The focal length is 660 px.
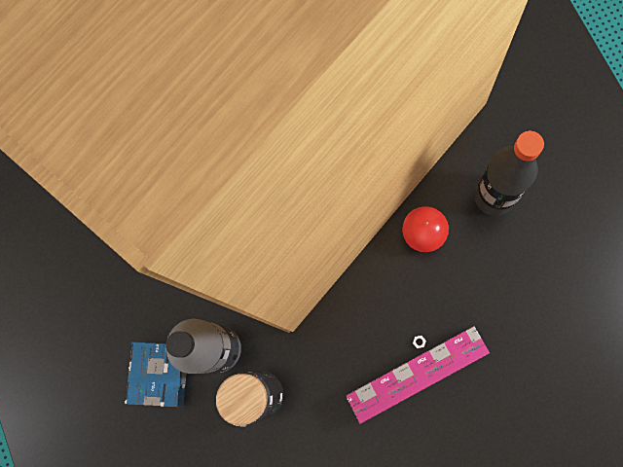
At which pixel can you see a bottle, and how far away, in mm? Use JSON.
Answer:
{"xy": [202, 347], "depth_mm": 796}

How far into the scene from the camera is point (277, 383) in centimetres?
90.0

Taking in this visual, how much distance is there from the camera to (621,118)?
96.0cm

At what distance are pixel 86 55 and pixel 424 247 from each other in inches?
23.93

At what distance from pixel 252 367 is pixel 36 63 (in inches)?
24.76

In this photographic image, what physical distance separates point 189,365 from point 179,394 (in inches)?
5.51

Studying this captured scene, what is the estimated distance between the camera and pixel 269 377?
2.878 ft

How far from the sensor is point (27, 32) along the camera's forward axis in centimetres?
39.2

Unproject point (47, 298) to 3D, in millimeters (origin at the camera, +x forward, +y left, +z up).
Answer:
(992, 390, -96)

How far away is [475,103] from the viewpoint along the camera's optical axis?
0.900m

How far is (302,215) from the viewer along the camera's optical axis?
21.32 inches

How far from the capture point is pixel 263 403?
79.0 centimetres

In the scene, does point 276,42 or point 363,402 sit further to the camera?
point 363,402

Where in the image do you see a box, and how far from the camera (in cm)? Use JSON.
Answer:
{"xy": [417, 375], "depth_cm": 87.9}

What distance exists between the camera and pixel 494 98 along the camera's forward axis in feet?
3.234

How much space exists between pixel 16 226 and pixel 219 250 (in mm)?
707

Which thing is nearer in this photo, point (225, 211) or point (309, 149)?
point (225, 211)

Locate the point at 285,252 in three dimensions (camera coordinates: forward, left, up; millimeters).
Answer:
(582, 23, -17)

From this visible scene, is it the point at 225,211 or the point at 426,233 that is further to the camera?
the point at 426,233
